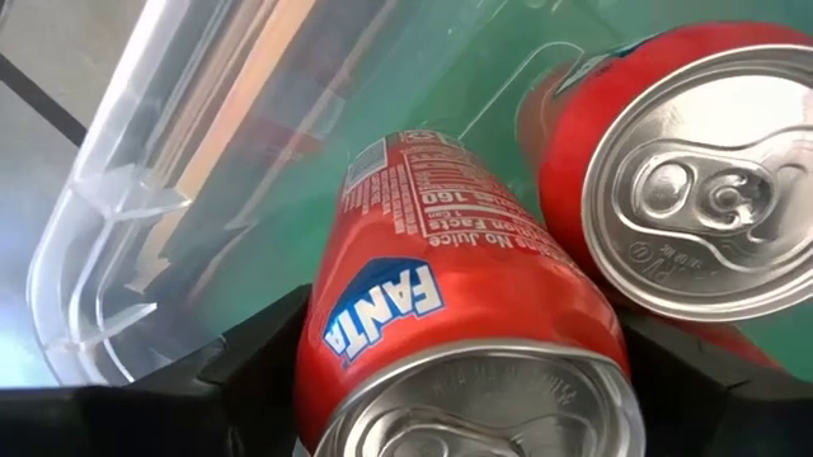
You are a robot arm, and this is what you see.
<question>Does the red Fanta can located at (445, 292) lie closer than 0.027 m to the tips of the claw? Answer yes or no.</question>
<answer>No.</answer>
